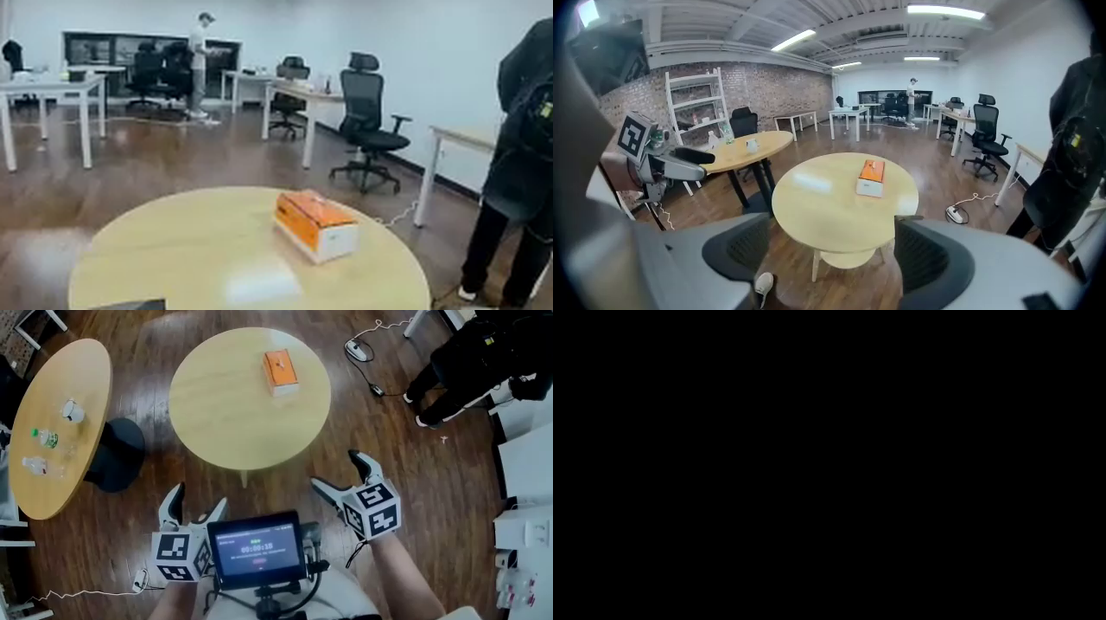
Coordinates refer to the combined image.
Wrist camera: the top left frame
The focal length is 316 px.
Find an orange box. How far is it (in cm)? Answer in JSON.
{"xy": [319, 223], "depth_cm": 51.8}
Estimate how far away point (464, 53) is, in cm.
287.1
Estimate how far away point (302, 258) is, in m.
0.543
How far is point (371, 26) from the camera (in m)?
4.047
